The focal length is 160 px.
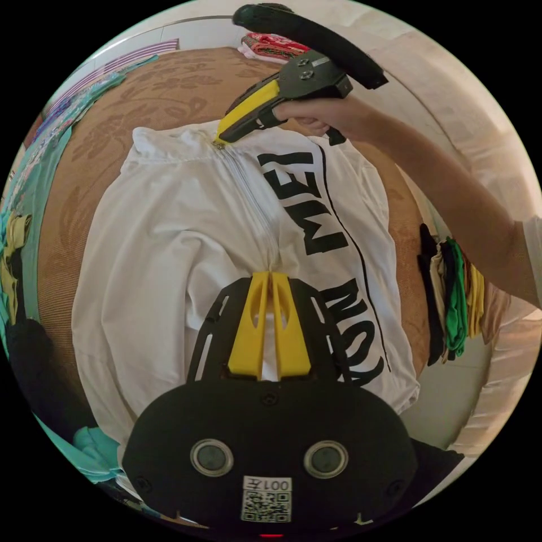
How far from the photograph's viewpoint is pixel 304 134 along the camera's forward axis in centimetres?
25.2

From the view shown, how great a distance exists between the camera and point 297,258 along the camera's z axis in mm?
189

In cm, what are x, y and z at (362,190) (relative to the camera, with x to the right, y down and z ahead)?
(16.9, -16.4, 25.2)

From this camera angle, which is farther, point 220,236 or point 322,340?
point 220,236

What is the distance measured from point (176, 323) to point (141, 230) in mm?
113

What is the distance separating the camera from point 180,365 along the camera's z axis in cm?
12.1

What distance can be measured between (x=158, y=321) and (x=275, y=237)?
0.510 ft

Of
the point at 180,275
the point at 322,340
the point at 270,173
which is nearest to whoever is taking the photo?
the point at 322,340

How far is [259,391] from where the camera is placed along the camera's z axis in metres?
0.048

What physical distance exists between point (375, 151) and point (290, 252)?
49.8 centimetres

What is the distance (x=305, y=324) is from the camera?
0.082m

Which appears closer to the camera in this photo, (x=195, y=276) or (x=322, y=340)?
(x=322, y=340)

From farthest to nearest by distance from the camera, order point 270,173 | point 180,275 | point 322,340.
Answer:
point 270,173 > point 180,275 > point 322,340

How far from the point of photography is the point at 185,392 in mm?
45

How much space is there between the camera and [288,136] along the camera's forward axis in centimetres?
20.9

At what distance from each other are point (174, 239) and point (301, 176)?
194 millimetres

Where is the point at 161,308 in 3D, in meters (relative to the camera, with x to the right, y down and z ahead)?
(-0.108, 0.031, 0.129)

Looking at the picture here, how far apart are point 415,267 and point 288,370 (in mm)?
435

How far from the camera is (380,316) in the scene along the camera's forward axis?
232mm

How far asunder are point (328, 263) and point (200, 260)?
0.155 metres

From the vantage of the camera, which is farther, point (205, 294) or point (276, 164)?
point (276, 164)

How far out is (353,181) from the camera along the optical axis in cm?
24.6

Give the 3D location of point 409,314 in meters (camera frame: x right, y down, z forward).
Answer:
(0.313, 0.088, 0.285)
